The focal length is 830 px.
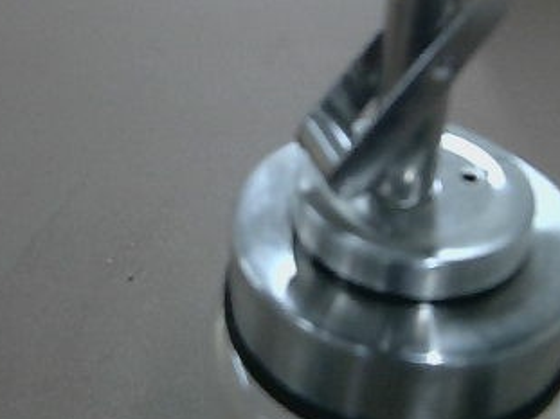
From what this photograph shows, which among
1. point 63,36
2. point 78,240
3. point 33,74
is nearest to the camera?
point 78,240

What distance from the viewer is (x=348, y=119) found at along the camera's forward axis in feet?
0.341

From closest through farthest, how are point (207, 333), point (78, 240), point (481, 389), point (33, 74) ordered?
point (481, 389) → point (207, 333) → point (78, 240) → point (33, 74)

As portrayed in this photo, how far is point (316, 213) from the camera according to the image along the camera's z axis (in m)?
0.107

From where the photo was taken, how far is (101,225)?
14.02 inches

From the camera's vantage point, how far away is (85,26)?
485mm

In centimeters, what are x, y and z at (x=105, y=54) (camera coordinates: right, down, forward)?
(-9.8, -8.7, 46.1)

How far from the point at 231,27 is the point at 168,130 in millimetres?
109

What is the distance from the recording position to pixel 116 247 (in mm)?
346

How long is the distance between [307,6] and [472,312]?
436mm

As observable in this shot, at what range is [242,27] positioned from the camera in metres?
0.491

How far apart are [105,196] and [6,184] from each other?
1.81 inches

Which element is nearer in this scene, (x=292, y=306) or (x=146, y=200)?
(x=292, y=306)

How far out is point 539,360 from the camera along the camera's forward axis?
0.105 m

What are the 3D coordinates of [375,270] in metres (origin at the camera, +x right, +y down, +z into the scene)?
(0.012, 0.008, 0.103)

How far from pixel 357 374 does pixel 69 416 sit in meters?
0.203

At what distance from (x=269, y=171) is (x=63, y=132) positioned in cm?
30.3

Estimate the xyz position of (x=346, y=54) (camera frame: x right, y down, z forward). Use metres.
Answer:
(0.038, -0.089, 0.473)

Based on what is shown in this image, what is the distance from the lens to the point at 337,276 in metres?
0.107

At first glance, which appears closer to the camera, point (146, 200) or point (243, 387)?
point (243, 387)

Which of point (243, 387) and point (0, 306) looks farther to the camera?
point (0, 306)

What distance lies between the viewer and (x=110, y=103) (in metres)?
0.426

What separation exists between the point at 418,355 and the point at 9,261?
26.8cm
